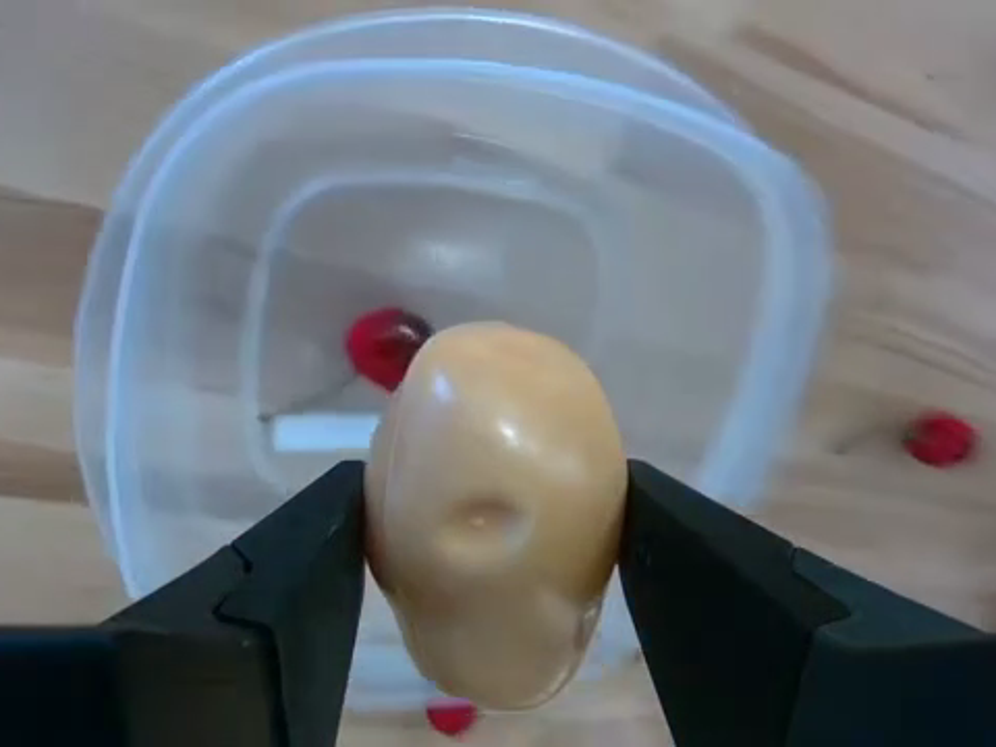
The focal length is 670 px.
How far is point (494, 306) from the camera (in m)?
0.200
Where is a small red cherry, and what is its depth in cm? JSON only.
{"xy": [941, 443], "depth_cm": 27.1}
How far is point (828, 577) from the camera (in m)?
0.068
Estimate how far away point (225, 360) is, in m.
0.187
